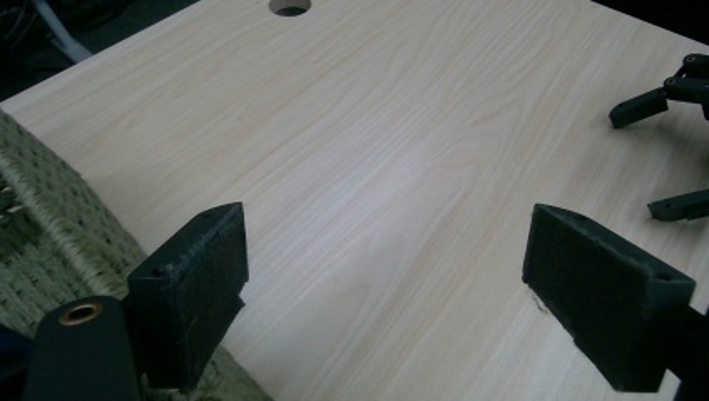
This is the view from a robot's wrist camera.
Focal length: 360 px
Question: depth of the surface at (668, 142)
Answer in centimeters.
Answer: 32.8

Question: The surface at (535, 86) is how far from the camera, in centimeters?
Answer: 36.4

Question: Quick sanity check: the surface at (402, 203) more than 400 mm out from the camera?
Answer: no

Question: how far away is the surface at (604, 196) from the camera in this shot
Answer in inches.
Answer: 11.7

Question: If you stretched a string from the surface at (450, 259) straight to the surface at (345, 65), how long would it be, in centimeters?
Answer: 22.3

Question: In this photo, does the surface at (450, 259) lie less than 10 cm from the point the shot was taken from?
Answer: no

